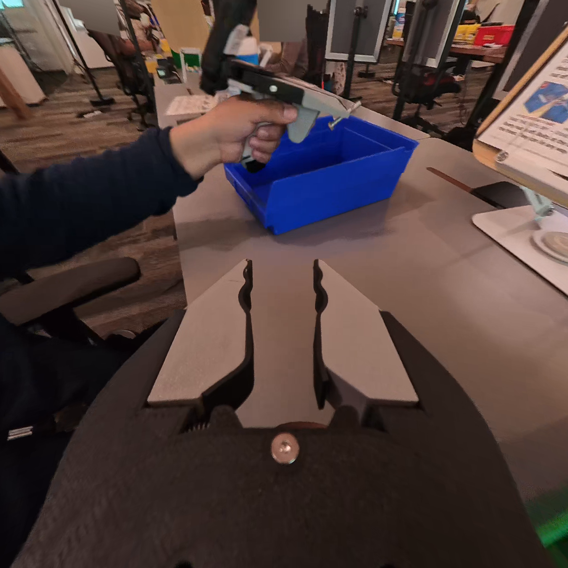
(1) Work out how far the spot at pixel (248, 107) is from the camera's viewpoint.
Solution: The camera is 0.297 m from the spot at pixel (248, 107).
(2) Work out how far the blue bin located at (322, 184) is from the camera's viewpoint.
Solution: The camera is 0.370 m from the blue bin located at (322, 184).
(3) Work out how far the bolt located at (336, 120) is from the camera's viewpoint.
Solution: The camera is 0.314 m from the bolt located at (336, 120).
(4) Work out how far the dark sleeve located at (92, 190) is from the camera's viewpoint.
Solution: The camera is 0.305 m from the dark sleeve located at (92, 190).
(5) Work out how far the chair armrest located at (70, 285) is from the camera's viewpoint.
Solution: The camera is 0.435 m from the chair armrest located at (70, 285).
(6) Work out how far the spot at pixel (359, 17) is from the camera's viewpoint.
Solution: The camera is 0.964 m from the spot at pixel (359, 17).
